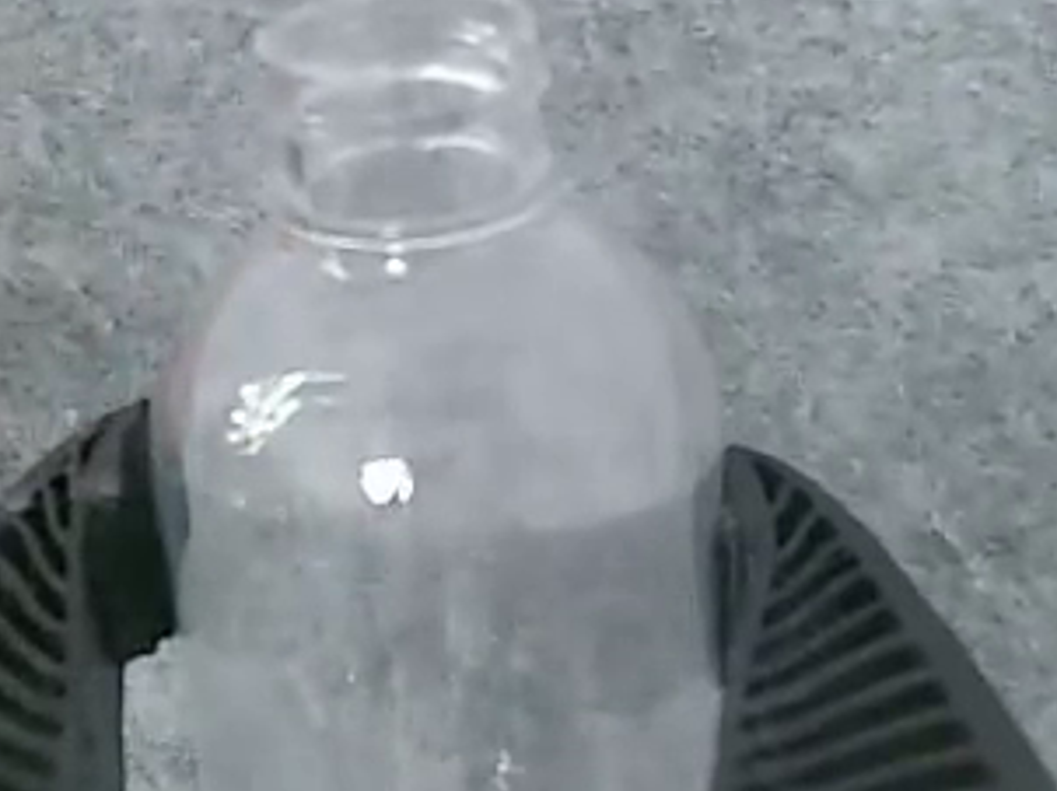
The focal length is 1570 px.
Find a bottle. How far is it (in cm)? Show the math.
Position in the image: (351, 603)
Opposite edges: (166, 512), (708, 512)
Size in pixels = 708 - 166 = 542 px
True size ≈ 4.5 cm
Distance = focal length * true size / size in pixels = 1570 * 4.5 / 542 = 13.0 cm
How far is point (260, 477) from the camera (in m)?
0.13
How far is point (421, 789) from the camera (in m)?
0.14
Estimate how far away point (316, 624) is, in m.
0.13
